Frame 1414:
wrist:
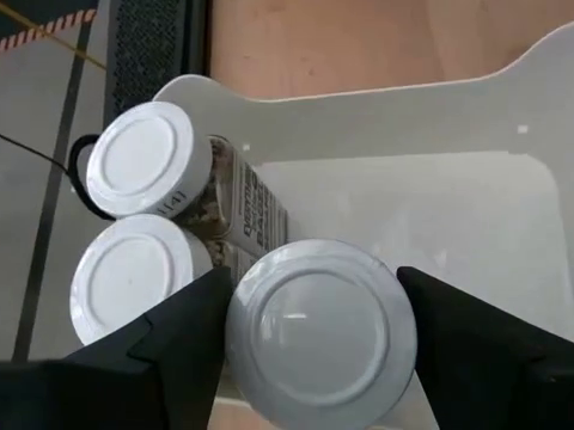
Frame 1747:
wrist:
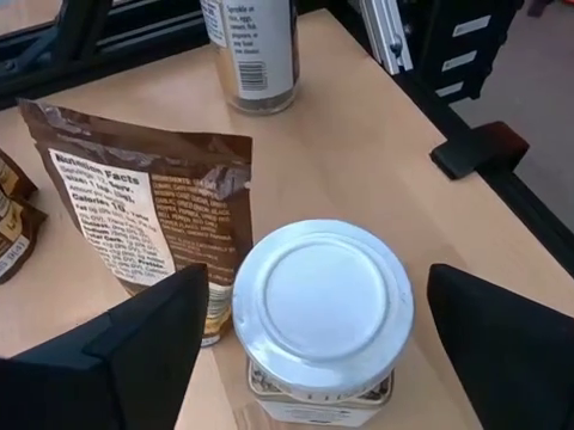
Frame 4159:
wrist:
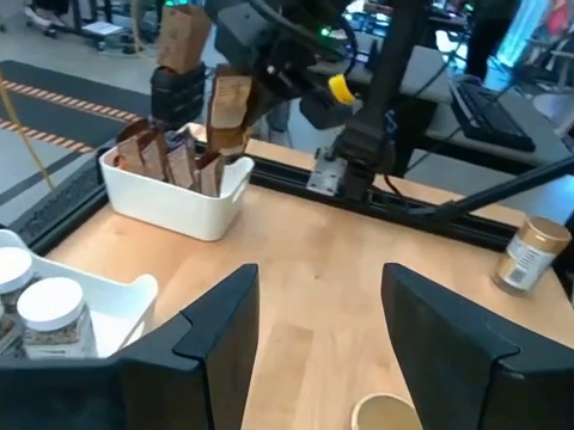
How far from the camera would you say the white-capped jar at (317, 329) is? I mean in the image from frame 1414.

approximately 8.2 cm

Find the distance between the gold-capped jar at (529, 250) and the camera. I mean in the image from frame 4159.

approximately 54.1 cm

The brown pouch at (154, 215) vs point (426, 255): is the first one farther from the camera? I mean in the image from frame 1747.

no

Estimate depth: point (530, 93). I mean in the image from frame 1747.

approximately 135.9 cm

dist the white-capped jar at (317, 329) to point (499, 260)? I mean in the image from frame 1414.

approximately 14.0 cm

